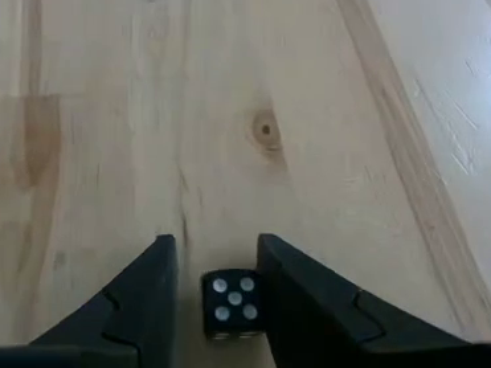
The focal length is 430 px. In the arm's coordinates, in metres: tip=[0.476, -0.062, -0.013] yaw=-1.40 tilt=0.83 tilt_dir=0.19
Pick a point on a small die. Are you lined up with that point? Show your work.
Small die: pixel (232, 309)
Where the gripper would land if it went straight down: (226, 263)
Offset right in the image: about 0.000 m
Offset up in the image: about -0.014 m
Image right, in the arm's axes = (cos(yaw), sin(yaw)) = (cos(-1.40), sin(-1.40)) = (0.170, -0.985)
Image up, in the arm's axes = (-sin(yaw), cos(yaw)) = (0.985, 0.170)
Move = offset right * image right + offset up * image up = 0.000 * (0.170, -0.985) + (-0.014) * (0.985, 0.170) = (-0.014, -0.002) m
Goal = tip + move = (0.476, -0.062) + (-0.014, -0.002) = (0.462, -0.064) m
Distance to move = sqrt((-0.014)^2 + (-0.002)^2) = 0.014 m
Lined up (within 0.02 m)? 0.014 < 0.02, so yes
